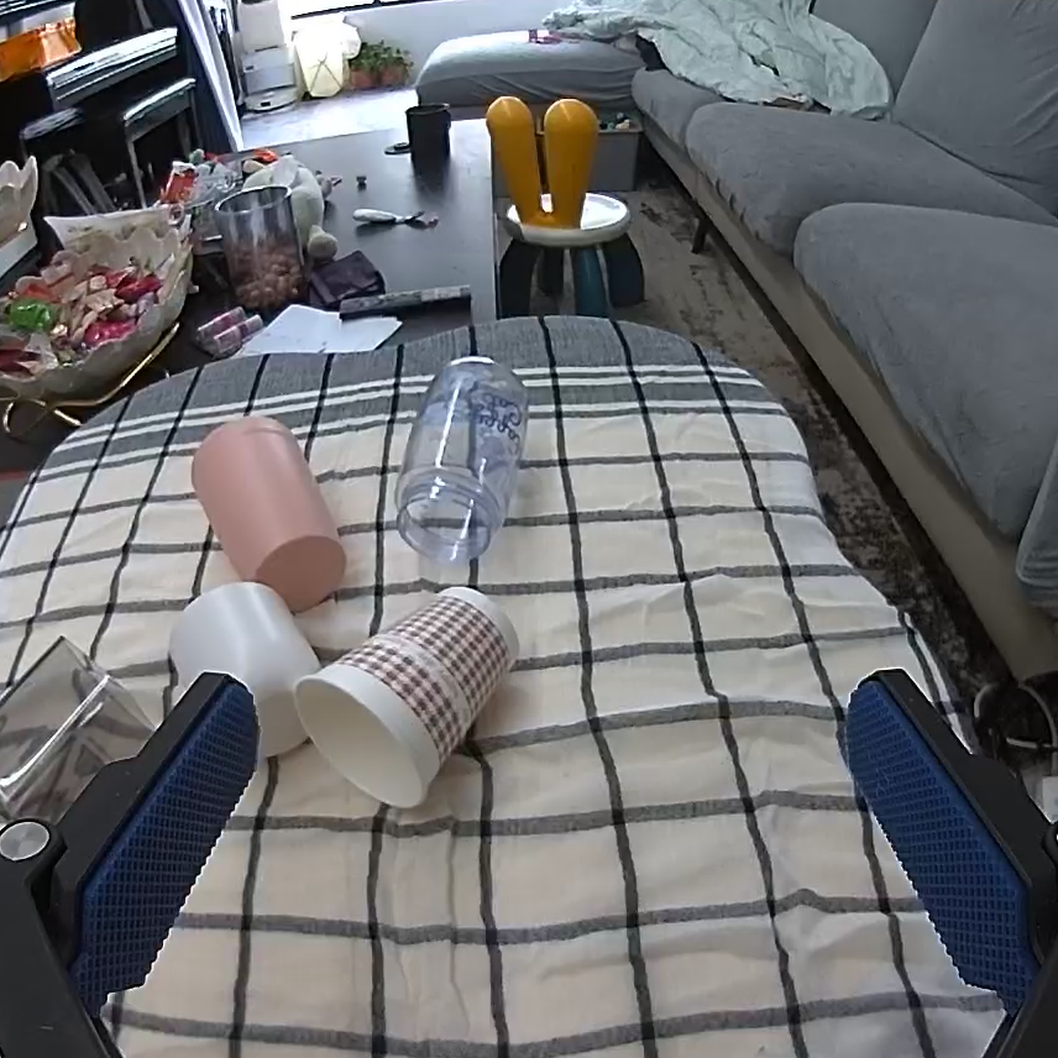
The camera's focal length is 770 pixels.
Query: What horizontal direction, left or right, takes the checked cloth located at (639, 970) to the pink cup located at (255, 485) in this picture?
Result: left
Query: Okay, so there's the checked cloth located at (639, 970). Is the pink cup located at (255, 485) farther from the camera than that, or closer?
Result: farther
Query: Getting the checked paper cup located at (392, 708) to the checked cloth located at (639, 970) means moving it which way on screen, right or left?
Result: right
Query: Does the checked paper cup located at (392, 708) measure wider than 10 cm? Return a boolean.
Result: false
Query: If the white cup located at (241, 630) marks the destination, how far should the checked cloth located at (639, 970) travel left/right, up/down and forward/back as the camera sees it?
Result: left: 17.5 cm, then up: 12.4 cm, then forward: 6.9 cm
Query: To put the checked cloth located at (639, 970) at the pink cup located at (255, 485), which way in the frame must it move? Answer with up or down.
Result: up
